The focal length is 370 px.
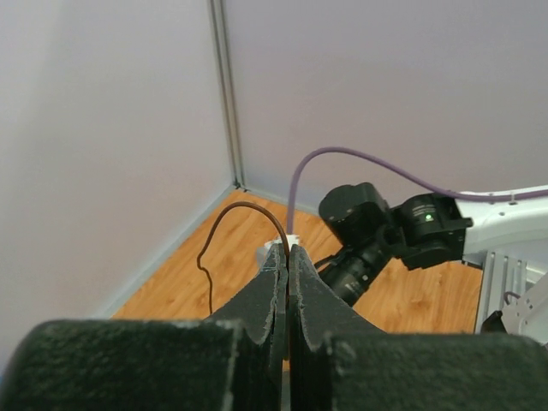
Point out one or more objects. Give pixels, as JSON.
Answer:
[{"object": "cable", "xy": [247, 204]}]

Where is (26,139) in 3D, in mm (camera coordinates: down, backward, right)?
(-102, -584, -381)

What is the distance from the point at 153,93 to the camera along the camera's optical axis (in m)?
0.780

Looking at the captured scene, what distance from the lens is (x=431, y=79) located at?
72.3 centimetres

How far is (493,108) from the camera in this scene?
2.295 feet

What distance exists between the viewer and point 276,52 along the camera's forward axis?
0.857 metres

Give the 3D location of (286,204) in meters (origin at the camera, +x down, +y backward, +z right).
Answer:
(-0.004, -1.078, 0.037)

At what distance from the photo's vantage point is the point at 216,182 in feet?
3.560

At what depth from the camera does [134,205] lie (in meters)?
0.823

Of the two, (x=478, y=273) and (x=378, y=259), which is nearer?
(x=378, y=259)

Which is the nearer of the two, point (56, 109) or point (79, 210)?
point (56, 109)

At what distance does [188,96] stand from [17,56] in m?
0.376

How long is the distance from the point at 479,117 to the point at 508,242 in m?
0.406

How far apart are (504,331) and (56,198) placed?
79.0cm

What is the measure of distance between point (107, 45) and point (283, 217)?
1.905ft

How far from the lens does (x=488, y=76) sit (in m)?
0.670

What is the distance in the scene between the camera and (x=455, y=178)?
82.6 cm

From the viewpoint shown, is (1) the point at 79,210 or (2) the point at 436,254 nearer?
(2) the point at 436,254
